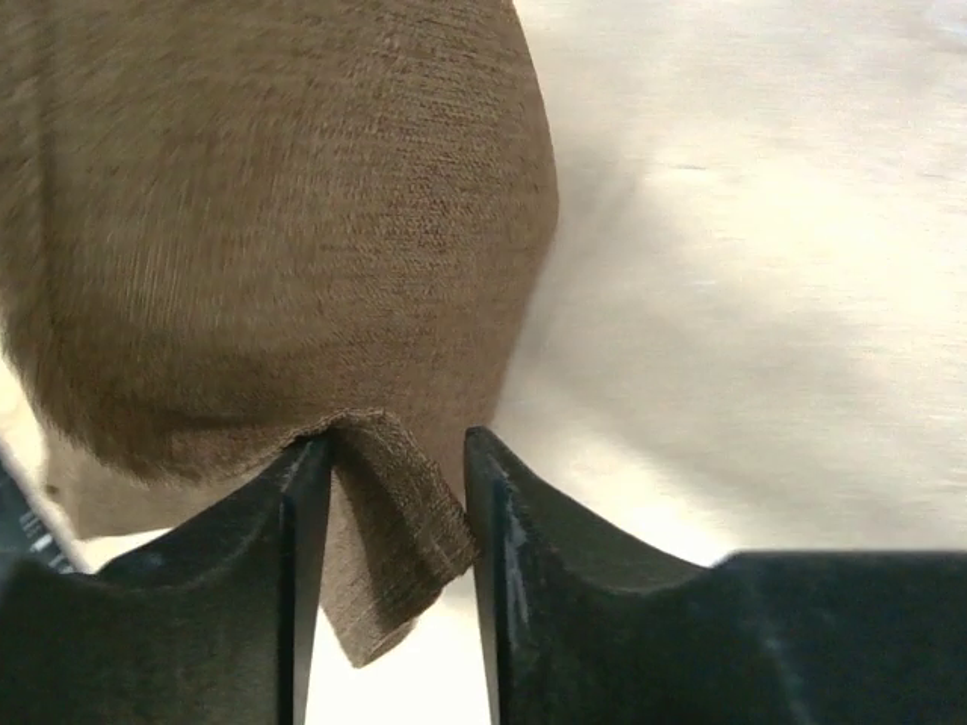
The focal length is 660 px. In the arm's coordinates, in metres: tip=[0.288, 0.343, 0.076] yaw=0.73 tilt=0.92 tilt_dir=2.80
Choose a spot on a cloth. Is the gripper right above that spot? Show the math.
Cloth: at (260, 169)
Going straight down, the gripper lands at: (396, 440)
Error right in the picture ≈ -0.006 m
Error up in the picture ≈ 0.055 m
Picture right, in the arm's axes = (cos(yaw), sin(yaw)) = (cos(0.73), sin(0.73)) = (0.745, 0.667)
Picture up, in the arm's axes = (-sin(yaw), cos(yaw)) = (-0.667, 0.745)
Move = error right × picture right + error up × picture up = -0.006 × (0.745, 0.667) + 0.055 × (-0.667, 0.745) = (-0.041, 0.037) m
Goal = tip + move = (0.288, 0.343) + (-0.041, 0.037) = (0.247, 0.380) m
Length of the move = √((-0.041)² + 0.037²) = 0.055 m
Lined up (within 0.02 m)? 0.055 ≥ 0.02, so no
